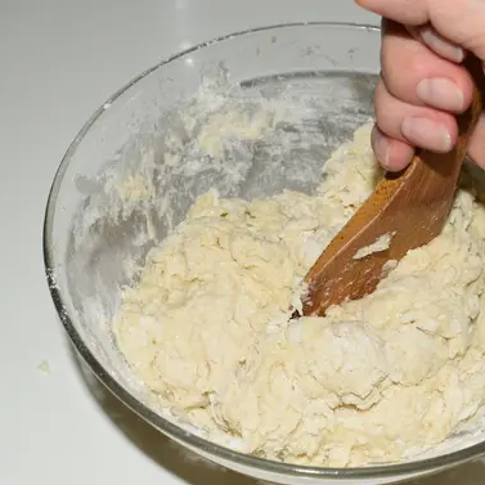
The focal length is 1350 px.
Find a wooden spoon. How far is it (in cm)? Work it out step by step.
Location: (394, 218)
Edge pixels: (306, 315), (479, 91)
Size in the image = √((479 − 306)² + (315 − 91)²) = 283 px
True size ≈ 11.2 cm
Depth = focal length × true size ÷ size in the image = 1350 × 11.2 ÷ 283 = 53.4 cm
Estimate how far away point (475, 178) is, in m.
0.592
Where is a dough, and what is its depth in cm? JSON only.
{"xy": [327, 358], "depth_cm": 51.9}
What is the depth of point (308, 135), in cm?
62.4
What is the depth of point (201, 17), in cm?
70.3
